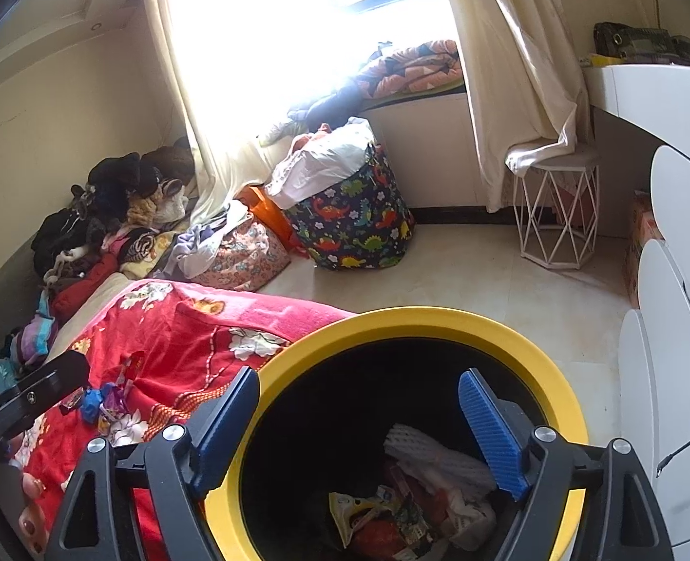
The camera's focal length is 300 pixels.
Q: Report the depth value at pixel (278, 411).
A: about 24.6 centimeters
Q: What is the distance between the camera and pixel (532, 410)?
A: about 17.1 centimeters
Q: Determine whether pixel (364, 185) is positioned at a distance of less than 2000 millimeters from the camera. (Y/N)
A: Y
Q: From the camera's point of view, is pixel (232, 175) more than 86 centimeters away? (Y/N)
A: Y
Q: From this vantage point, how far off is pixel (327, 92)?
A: about 129.2 centimeters
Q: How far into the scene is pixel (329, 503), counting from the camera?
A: about 28.8 centimeters
